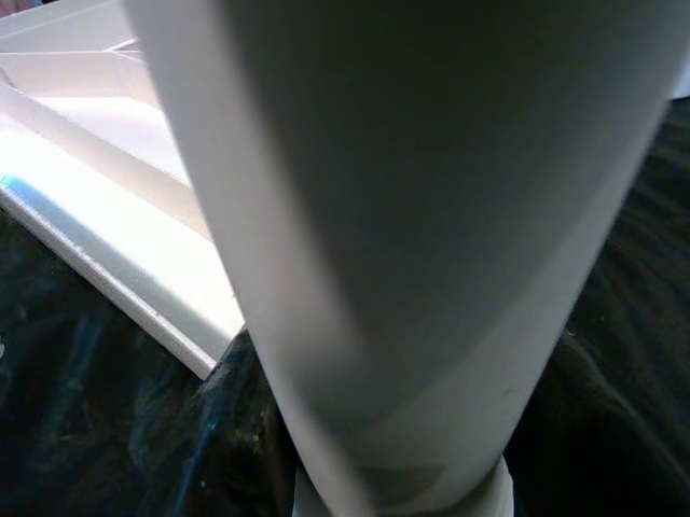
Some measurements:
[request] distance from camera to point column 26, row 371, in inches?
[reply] 6.3 inches
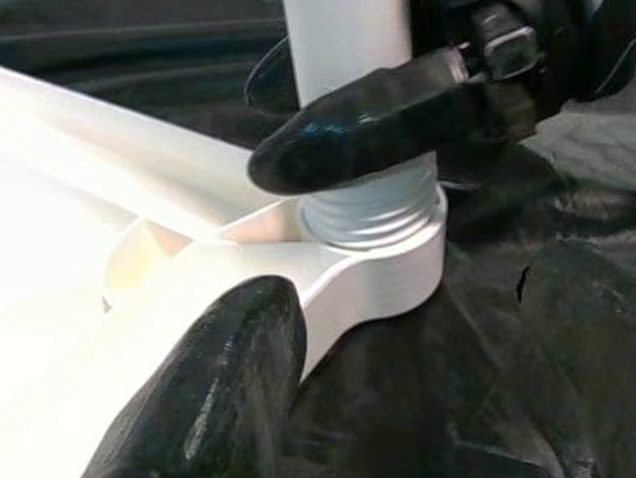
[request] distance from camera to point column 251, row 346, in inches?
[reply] 3.0 inches
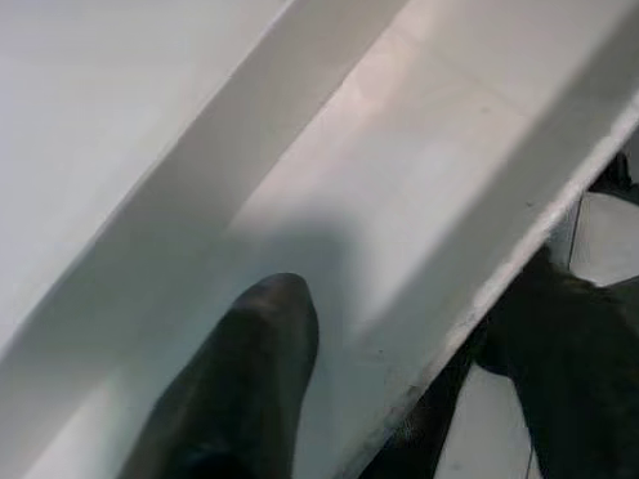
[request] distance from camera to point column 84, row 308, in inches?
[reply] 4.3 inches
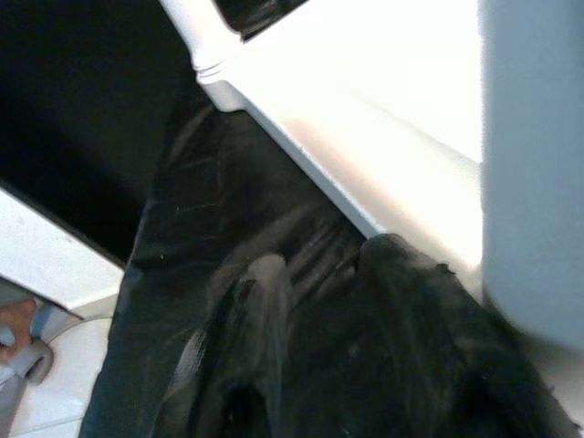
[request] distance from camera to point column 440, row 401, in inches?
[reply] 2.4 inches
